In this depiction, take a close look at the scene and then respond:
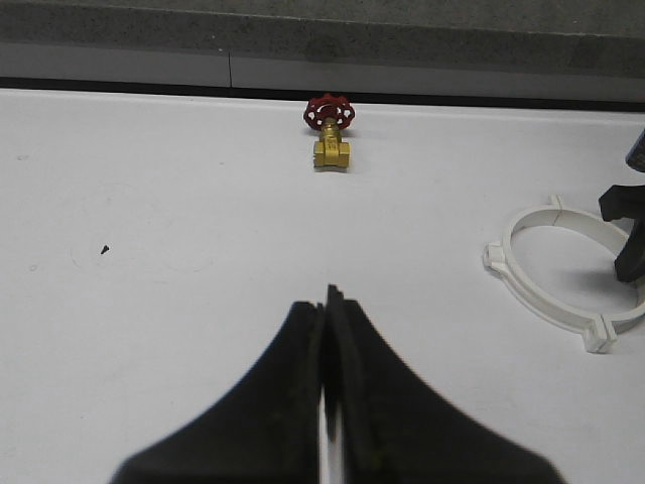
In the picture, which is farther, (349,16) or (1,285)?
(349,16)

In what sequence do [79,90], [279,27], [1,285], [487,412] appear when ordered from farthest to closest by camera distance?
[79,90]
[279,27]
[1,285]
[487,412]

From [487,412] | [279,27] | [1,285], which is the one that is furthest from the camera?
[279,27]

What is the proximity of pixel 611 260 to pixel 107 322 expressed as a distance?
1.351 feet

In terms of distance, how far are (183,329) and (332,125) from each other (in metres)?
0.25

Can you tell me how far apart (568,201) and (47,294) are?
0.46m

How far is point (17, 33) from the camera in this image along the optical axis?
19.74 inches

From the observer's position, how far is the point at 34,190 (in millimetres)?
439

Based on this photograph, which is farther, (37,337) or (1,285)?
(1,285)

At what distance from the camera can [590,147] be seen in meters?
0.55

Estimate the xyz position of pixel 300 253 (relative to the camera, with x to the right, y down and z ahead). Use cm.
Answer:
(-1.9, 2.8, 41.2)

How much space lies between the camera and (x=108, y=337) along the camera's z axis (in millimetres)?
345

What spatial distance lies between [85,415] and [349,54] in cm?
41.2

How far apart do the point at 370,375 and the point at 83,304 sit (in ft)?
1.09

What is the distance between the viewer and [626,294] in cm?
40.5

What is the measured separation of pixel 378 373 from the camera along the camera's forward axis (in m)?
0.09

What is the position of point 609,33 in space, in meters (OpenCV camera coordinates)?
(0.300, -0.195, 0.523)

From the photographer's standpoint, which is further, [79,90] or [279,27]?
[79,90]

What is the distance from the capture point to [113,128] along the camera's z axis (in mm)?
509

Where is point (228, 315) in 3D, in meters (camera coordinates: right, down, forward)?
(-0.070, 0.070, 0.364)

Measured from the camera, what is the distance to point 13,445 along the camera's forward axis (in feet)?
0.96

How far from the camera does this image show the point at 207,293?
376 millimetres

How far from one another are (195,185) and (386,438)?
41.9 centimetres
